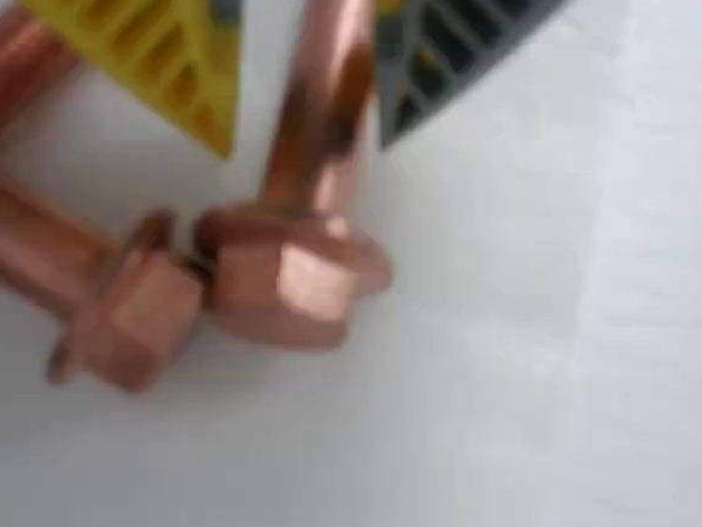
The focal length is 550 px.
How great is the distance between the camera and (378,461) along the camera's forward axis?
0.472 feet

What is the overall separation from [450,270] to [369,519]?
7.0 centimetres

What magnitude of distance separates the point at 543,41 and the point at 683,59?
0.030 meters

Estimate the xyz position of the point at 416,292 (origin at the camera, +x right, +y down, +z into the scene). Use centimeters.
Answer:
(1.6, 0.7, 13.2)

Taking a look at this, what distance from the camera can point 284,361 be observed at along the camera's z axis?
13.7 cm

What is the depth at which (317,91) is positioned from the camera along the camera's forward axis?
0.361ft

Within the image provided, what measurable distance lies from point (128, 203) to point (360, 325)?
0.062 metres

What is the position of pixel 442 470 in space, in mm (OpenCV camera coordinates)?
(23, 53, 144)

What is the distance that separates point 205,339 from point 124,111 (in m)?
0.056

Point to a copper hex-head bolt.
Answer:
(294, 269)

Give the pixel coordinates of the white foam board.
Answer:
(542,378)

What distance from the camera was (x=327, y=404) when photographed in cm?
14.0

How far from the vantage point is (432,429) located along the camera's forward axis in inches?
5.55

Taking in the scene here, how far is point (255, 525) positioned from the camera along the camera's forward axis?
0.149 meters

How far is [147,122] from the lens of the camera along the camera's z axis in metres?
0.123

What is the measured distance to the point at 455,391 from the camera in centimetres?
13.8
